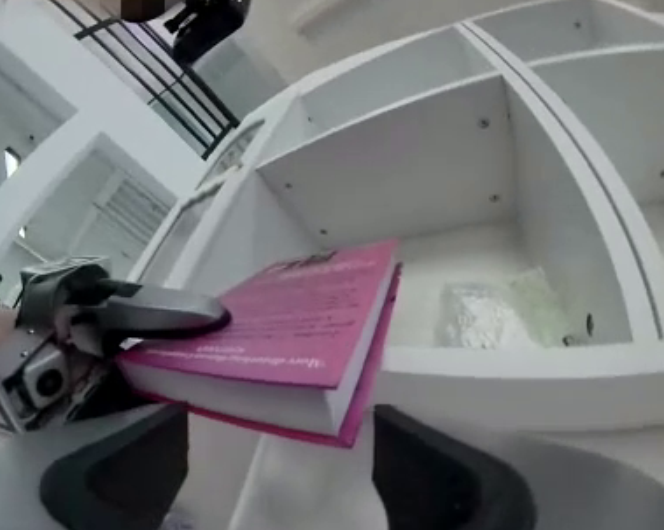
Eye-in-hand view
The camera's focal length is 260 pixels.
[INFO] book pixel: (x=288, y=324)
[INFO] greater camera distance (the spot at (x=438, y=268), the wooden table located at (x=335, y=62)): not in view
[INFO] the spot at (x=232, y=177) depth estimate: 43 cm
